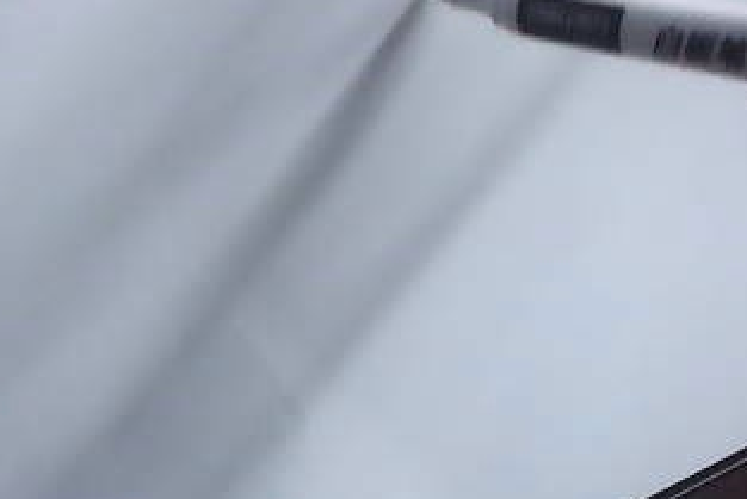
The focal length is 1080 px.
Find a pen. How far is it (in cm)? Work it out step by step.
Pixel: (626, 22)
Edge pixels: (695, 65), (706, 2)
Apparent span = sqrt((706 - 695)^2 + (65 - 2)^2) = 64 px
Physical span: about 1.4 cm
Distance = focal length * physical span / apparent span = 1080 * 1.4 / 64 = 23.6 cm
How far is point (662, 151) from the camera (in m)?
0.384
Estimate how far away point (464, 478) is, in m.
0.445
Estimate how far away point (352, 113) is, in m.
0.302
